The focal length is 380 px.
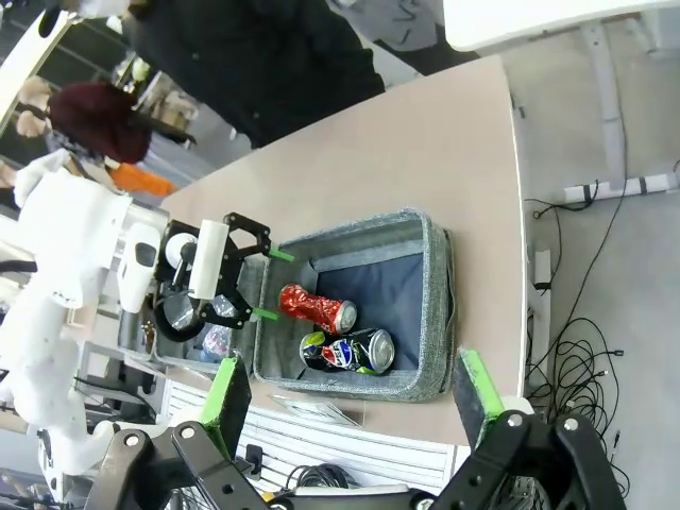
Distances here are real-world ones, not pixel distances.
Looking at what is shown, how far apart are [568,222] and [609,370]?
511mm

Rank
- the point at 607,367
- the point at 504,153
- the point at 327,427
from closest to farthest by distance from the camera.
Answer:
the point at 504,153
the point at 327,427
the point at 607,367

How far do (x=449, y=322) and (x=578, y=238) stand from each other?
3.114 feet

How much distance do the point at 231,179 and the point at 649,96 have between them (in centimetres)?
151.2

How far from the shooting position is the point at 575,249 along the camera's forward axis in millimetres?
1117

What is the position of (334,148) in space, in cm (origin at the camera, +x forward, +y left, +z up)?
(74.3, 1.3, 22.7)

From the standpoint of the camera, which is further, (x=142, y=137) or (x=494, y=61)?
(x=142, y=137)

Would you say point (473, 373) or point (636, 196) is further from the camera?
point (636, 196)

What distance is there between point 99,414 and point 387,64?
2980mm

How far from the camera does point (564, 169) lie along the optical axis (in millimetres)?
1205

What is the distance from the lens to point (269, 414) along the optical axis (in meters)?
0.832

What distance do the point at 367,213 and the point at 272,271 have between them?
0.181 metres

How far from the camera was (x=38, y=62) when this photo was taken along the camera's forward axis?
2.813 metres

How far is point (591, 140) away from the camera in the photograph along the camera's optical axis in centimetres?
115.3

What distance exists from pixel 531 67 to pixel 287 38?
3.974 ft

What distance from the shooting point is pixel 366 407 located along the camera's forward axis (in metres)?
0.518

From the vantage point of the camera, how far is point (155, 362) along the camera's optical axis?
0.860 m

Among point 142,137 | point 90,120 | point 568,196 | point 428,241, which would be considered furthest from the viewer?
point 142,137

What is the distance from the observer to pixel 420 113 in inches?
24.56

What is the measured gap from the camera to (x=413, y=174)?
59.2 centimetres

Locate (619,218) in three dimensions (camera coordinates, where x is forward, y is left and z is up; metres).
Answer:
(1.041, -0.926, 0.147)

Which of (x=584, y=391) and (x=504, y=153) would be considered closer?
(x=504, y=153)

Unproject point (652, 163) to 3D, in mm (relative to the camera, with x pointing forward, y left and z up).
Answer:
(985, -1072, 342)
